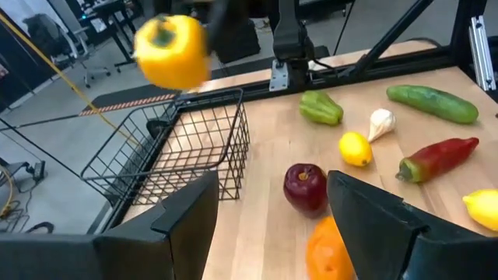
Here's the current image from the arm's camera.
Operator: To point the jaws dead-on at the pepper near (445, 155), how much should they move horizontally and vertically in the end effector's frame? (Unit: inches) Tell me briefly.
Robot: The gripper should go 11.2 in right and 3.6 in down.
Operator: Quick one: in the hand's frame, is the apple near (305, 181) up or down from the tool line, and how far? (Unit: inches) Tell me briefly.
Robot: You'd move 4.6 in down.
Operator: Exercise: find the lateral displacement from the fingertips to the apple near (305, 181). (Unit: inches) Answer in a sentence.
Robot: To be in line with the apple near (305, 181), the fingertips should slide 2.6 in right.
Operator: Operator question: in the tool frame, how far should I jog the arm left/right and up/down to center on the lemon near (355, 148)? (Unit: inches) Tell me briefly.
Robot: Move the gripper 6.4 in right and 3.9 in down.
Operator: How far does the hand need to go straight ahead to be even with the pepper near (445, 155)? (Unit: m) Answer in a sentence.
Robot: The approach depth from the fingertips to the pepper near (445, 155) is about 0.254 m.
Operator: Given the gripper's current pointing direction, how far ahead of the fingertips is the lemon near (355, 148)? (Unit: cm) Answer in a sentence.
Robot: For the fingertips to be even with the lemon near (355, 148), the arm must advance 29.7 cm.
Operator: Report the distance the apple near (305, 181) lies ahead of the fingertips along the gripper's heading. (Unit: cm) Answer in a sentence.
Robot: Depth-wise, along the approach, the apple near (305, 181) lies in front of the fingers by 21.8 cm.
